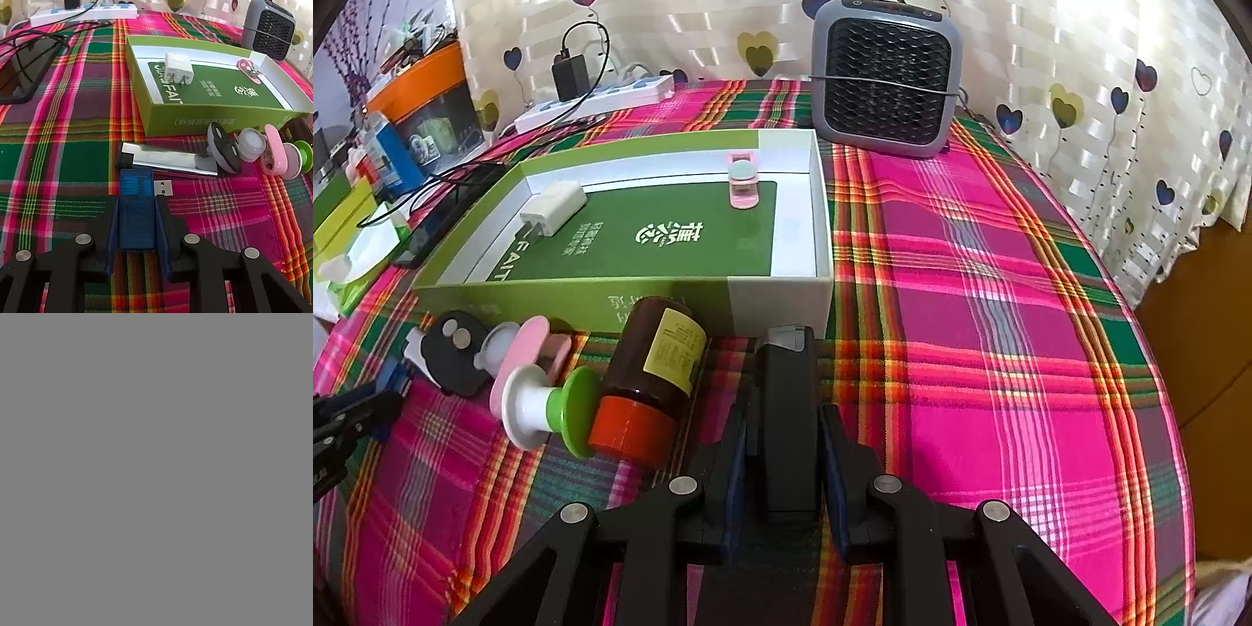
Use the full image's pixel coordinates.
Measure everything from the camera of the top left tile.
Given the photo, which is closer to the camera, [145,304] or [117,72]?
[145,304]

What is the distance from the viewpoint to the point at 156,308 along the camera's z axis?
0.299 feet

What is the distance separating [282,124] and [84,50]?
0.277 metres

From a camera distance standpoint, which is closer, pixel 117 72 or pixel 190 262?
pixel 190 262

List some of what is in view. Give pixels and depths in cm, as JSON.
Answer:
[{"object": "pink clip", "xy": [248, 68], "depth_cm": 26.9}, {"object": "white charger", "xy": [178, 65], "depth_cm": 20.7}, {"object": "silver bar", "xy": [167, 160], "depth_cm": 14.3}, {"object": "green box", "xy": [215, 111], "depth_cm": 15.1}, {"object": "blue USB card reader", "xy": [136, 208], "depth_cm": 10.9}, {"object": "grey heater", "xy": [268, 24], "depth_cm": 27.0}]

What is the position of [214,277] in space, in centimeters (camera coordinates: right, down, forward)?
(2.1, 4.1, 5.6)

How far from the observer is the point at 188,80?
214 mm

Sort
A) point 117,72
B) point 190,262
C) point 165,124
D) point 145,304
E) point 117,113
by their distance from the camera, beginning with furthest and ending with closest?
1. point 117,72
2. point 117,113
3. point 165,124
4. point 145,304
5. point 190,262

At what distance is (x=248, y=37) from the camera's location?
0.304m

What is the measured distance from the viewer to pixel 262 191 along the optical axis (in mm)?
151

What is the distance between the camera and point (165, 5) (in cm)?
44.0

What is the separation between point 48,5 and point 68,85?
42.7 cm

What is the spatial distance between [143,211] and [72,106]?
0.126m

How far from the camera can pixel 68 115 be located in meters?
0.165

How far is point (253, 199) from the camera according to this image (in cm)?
14.6

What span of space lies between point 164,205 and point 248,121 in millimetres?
122

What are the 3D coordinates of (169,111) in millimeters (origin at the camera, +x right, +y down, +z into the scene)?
(10, -33, 143)

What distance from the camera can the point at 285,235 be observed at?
0.129 m
